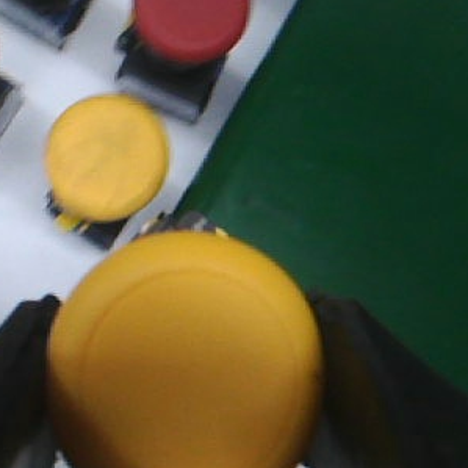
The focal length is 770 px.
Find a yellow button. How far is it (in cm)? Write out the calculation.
Location: (183, 382)
Edge pixels: (49, 378), (321, 378)
Size in the image = 321 − 49 = 272 px
Real size ≈ 3.8 cm
Depth = focal length × real size / size in the image = 770 × 3.8 / 272 = 10.8 cm
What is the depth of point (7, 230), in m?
0.297
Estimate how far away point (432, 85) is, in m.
0.252
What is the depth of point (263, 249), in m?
0.235
